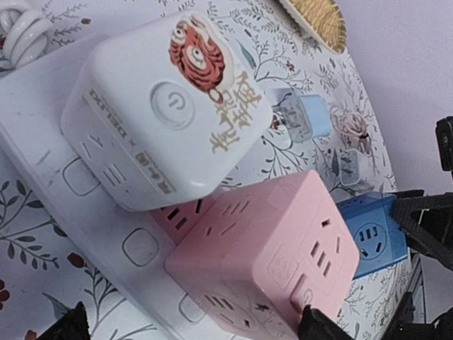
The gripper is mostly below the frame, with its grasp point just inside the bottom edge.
(1) Does the extended centerline of the gripper come within 0.02 meters of the pink cube near column 264, row 261?
(A) Yes (B) No
Solution: B
(2) Distance and direction, both horizontal and vertical, from the gripper's aim to the white cube near column 166, row 107?
(A) left: 0.008 meters, then up: 0.071 meters (B) left: 0.008 meters, then down: 0.071 meters
Solution: A
(3) Depth to the pink cube near column 264, row 261, please.
(A) 0.020 meters (B) 0.091 meters (C) 0.043 meters (D) 0.010 meters
Solution: B
(4) How much reach is still needed along the approach axis to get level with the white cube near column 166, row 107?
(A) 0.018 meters (B) 0.030 meters
Solution: A
